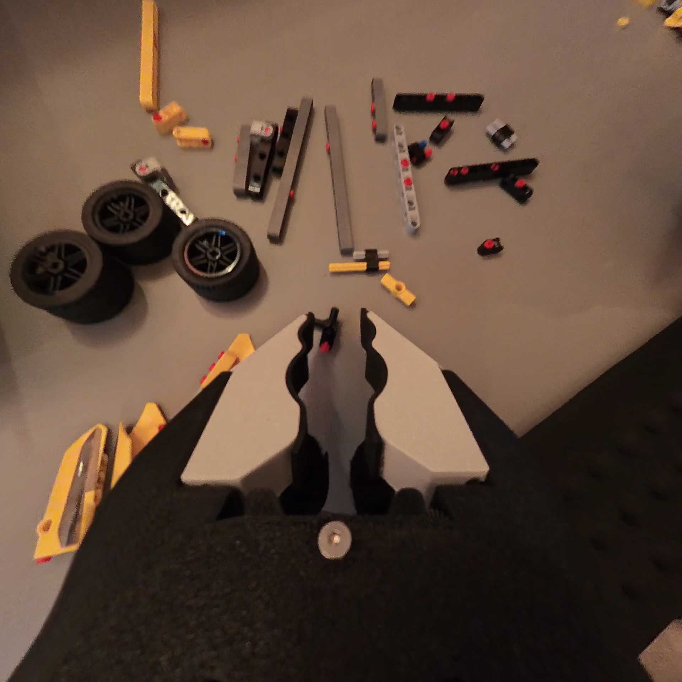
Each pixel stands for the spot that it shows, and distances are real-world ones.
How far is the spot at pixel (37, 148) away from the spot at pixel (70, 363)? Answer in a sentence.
The distance separating the spot at pixel (37, 148) and the spot at pixel (70, 363) is roughly 15.2 cm.
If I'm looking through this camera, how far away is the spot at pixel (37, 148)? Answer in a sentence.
The camera sees the spot at pixel (37, 148) at a depth of 18.9 cm.
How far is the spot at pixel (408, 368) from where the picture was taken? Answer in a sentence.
The spot at pixel (408, 368) has a depth from the camera of 9.6 cm.
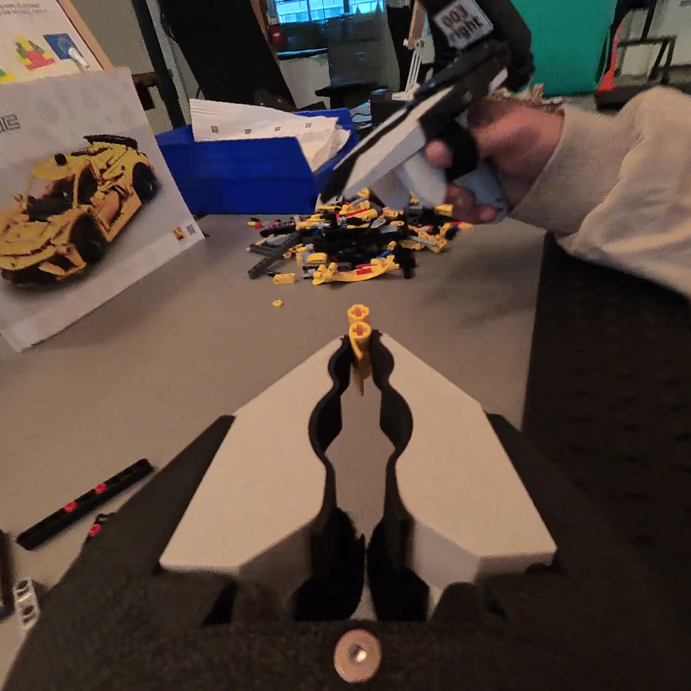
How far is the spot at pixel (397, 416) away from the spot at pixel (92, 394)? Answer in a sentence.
The distance separating the spot at pixel (397, 416) and the spot at pixel (92, 394) is roughly 30.8 cm.
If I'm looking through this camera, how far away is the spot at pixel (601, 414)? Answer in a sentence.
The camera sees the spot at pixel (601, 414) at a depth of 21.3 cm.
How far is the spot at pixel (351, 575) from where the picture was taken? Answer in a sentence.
The spot at pixel (351, 575) has a depth from the camera of 18.0 cm.
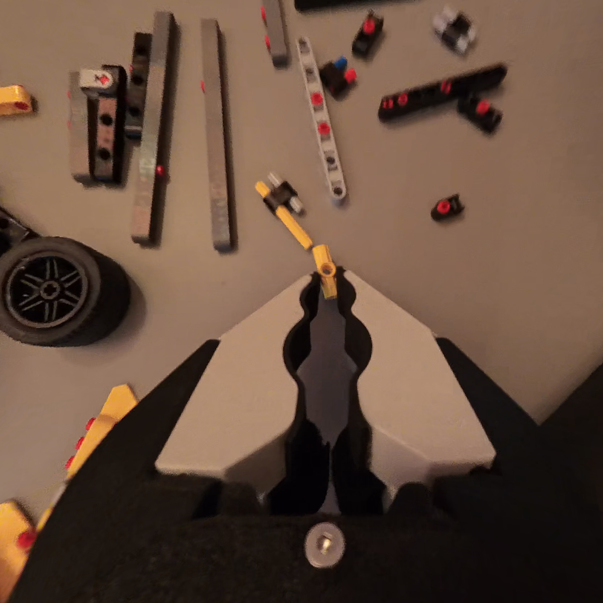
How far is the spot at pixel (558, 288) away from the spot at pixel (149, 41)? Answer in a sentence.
The distance separating the spot at pixel (558, 288) and the spot at pixel (149, 41) is roughly 23.8 cm.
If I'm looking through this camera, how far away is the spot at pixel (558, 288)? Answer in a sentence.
The camera sees the spot at pixel (558, 288) at a depth of 16.3 cm.
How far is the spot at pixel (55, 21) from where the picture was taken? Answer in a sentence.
The spot at pixel (55, 21) has a depth from the camera of 18.8 cm.
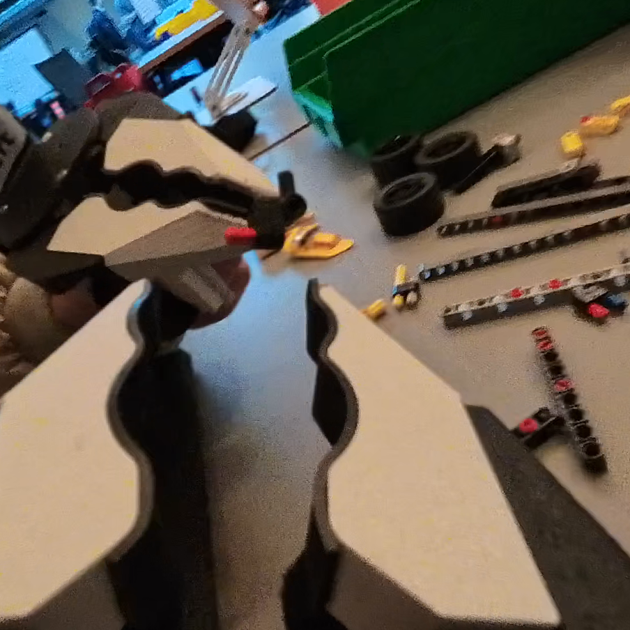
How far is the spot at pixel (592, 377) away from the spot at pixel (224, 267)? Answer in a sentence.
The distance separating the spot at pixel (592, 377) and the spot at pixel (224, 267) is roughly 16.4 cm.
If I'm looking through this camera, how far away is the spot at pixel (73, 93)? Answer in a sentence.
The camera sees the spot at pixel (73, 93) at a depth of 304.1 cm.
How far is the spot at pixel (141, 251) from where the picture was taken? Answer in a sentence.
The spot at pixel (141, 251) has a depth from the camera of 18.3 cm.
